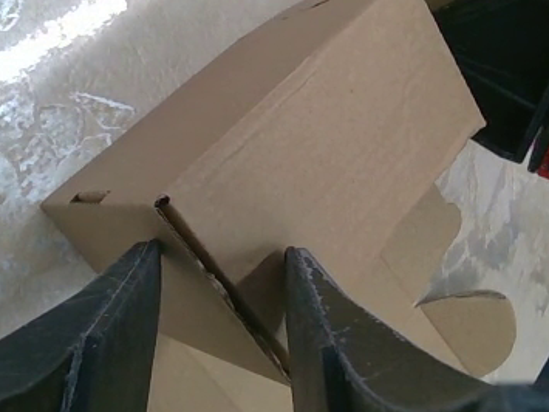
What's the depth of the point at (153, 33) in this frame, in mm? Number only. 238
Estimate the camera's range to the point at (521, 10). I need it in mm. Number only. 205
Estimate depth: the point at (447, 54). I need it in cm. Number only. 18.5
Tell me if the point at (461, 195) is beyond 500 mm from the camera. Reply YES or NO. NO.
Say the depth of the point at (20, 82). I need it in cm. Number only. 21.0
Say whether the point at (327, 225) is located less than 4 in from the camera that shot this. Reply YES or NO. NO.
